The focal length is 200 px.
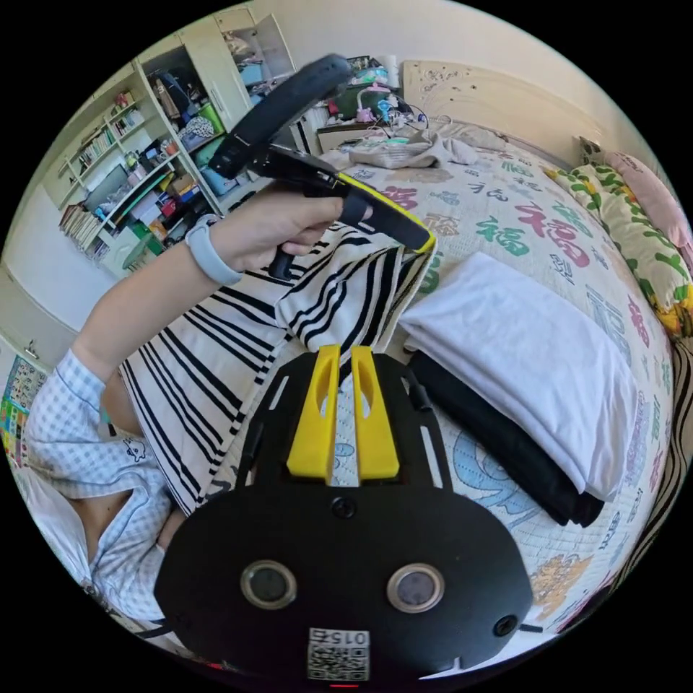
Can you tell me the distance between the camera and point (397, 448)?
65 mm

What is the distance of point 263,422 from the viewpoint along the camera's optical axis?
7.3 cm

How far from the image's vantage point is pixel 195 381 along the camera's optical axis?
0.953 feet

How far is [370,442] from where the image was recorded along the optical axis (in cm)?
6.7

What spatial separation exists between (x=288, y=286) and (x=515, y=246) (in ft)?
1.38

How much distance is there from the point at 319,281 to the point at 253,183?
8.226 ft

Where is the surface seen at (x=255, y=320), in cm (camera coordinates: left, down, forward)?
(15.0, -5.2, 30.6)

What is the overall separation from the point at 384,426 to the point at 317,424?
0.082ft

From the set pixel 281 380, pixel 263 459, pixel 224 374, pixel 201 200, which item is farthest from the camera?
pixel 201 200

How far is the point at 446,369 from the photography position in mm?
194

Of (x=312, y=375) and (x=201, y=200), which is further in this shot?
(x=201, y=200)

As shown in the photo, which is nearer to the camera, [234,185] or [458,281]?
[458,281]

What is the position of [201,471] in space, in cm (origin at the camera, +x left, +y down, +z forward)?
(22.2, 18.1, 22.8)

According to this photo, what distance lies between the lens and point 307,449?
0.06m

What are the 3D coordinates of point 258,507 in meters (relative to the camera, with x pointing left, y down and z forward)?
(0.024, 0.042, 0.042)

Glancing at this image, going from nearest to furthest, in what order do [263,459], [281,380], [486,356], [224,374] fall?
[263,459] → [281,380] → [486,356] → [224,374]

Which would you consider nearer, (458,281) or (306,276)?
(458,281)

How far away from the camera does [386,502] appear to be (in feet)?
0.15

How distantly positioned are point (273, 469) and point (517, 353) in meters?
0.22

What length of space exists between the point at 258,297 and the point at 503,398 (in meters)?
0.37

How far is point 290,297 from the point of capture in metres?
0.30

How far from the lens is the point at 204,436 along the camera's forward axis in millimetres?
251
